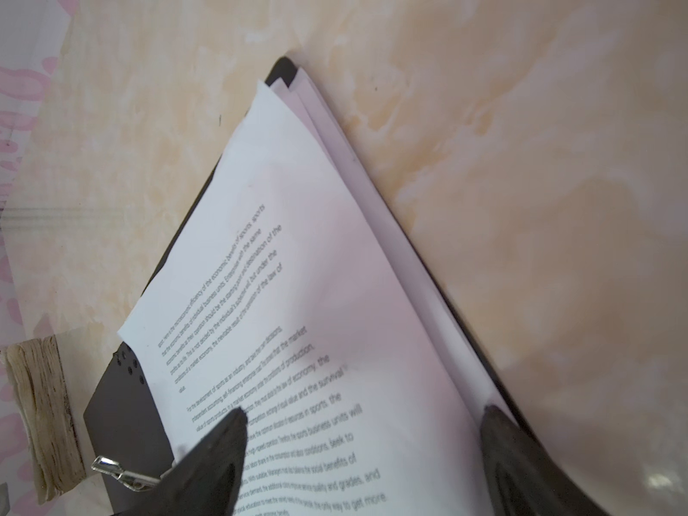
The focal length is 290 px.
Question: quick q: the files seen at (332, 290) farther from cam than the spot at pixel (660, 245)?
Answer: Yes.

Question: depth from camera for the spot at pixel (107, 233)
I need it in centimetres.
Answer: 27.4 centimetres.

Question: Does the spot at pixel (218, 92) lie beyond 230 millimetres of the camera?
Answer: No.

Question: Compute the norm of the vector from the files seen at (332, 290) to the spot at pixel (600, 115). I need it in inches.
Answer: 3.8 inches.

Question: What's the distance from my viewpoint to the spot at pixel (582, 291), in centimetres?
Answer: 7.6 centimetres.

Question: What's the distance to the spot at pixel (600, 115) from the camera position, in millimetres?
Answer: 70 millimetres.

